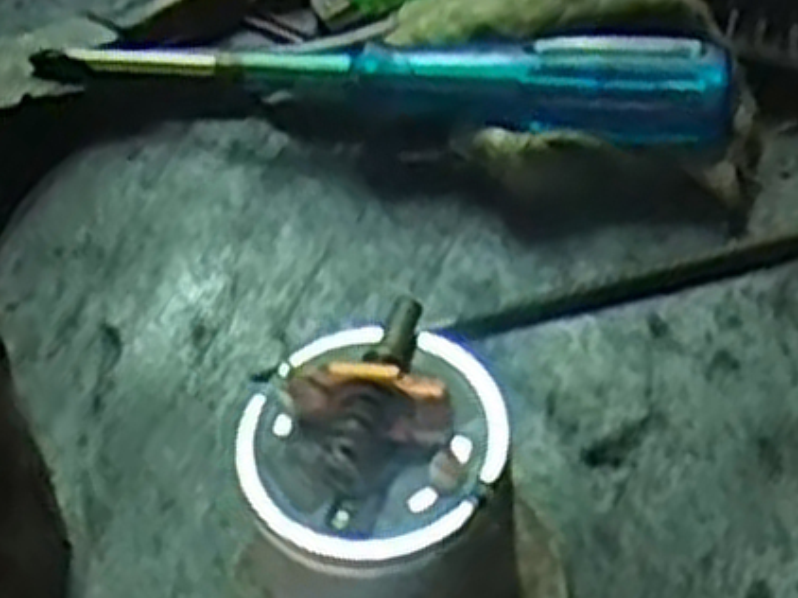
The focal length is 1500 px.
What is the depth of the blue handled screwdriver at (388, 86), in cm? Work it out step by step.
Edges: (50, 77), (735, 77)
Real size across the view: about 19.1 cm
Size in the image = 735 - 50 = 685 px
Depth = focal length * real size / size in the image = 1500 * 19.1 / 685 = 41.8 cm
